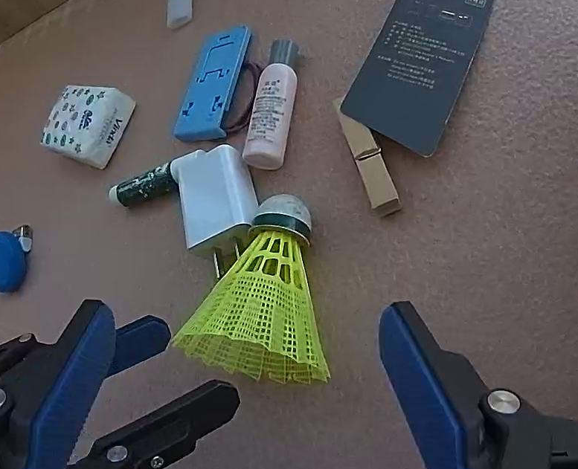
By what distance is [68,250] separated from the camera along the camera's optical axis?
0.297m

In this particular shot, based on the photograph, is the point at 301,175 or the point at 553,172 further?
the point at 301,175

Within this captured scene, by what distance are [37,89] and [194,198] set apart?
307 millimetres

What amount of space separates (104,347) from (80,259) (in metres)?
0.203

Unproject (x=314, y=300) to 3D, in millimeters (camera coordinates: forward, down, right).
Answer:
(201, 29, 11)

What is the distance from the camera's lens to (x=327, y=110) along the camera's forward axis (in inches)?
8.85

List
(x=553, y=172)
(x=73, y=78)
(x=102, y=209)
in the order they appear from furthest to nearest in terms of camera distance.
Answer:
(x=73, y=78)
(x=102, y=209)
(x=553, y=172)

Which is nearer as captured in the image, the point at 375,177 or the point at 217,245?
the point at 375,177

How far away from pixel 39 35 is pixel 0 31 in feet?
0.411

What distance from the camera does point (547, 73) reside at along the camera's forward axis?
0.172 meters

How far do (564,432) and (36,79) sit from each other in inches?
20.07

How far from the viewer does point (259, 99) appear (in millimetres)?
223

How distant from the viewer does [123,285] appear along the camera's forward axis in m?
0.260

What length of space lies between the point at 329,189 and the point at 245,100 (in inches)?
3.21

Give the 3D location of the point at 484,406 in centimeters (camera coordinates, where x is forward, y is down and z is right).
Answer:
(7.8, 3.4, 3.8)

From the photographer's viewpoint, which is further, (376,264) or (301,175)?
(301,175)

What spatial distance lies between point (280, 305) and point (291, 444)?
0.227ft

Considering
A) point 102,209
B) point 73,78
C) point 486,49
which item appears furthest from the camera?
point 73,78

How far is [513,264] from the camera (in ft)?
0.538

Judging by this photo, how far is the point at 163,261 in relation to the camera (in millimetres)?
250

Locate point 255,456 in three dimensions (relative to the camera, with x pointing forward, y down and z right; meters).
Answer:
(0.192, 0.102, -0.013)

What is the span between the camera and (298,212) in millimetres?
195

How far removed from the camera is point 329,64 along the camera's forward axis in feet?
0.760
